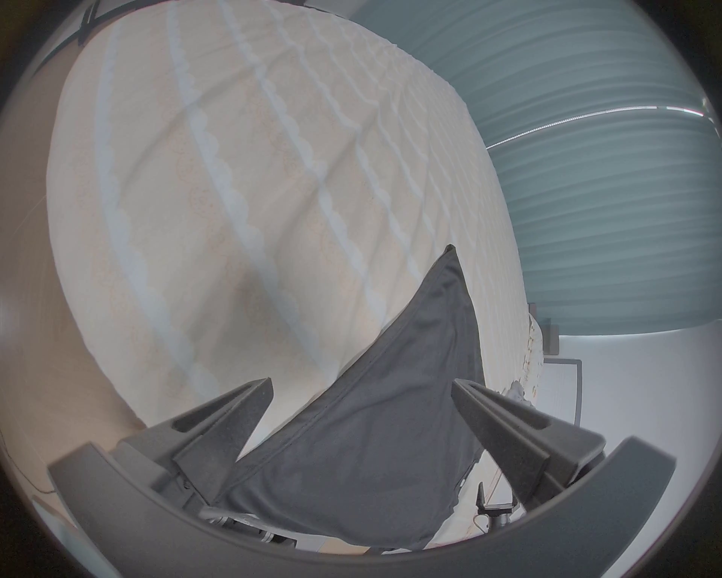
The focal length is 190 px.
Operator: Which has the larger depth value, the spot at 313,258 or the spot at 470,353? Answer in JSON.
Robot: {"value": "spot at 470,353"}
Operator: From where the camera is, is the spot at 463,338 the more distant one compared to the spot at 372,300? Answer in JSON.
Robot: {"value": true}
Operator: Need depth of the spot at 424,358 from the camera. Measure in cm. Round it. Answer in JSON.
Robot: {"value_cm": 23}
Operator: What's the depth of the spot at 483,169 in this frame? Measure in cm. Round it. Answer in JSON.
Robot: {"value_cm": 60}
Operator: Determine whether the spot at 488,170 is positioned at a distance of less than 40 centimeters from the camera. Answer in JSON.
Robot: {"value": false}
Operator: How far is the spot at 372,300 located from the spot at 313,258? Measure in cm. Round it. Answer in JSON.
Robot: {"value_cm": 7}
